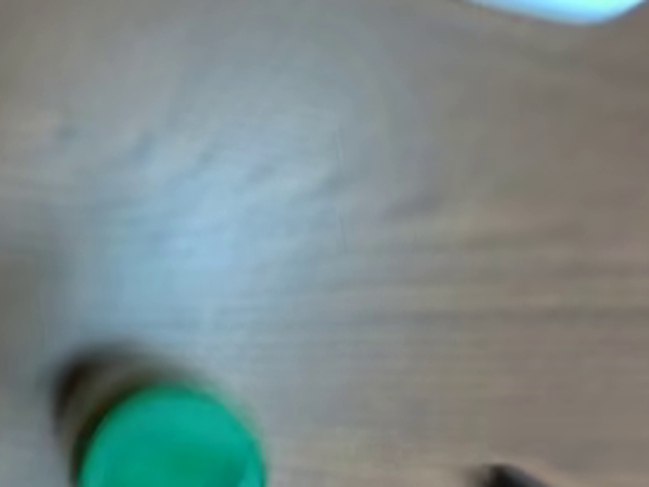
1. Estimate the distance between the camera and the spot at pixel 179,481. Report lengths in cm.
25.4 centimeters
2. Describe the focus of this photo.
Very blurry
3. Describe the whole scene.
A blurry brownish-grey surface with a wood-like grain fills most of the view, with a pale bluish glare on the left. A round green object with a dark edge is at the bottom left. A bright whitish-blue shape is cut off at the top right, and a small dark shape shows at the bottom edge.
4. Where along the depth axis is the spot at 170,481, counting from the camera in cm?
25.2 centimeters
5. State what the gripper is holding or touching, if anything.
Nothing that can be seen
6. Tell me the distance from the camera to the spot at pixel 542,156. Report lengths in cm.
41.2 centimeters
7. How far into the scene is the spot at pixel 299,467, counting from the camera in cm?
36.2 centimeters
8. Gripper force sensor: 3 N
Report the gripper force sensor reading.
3 N
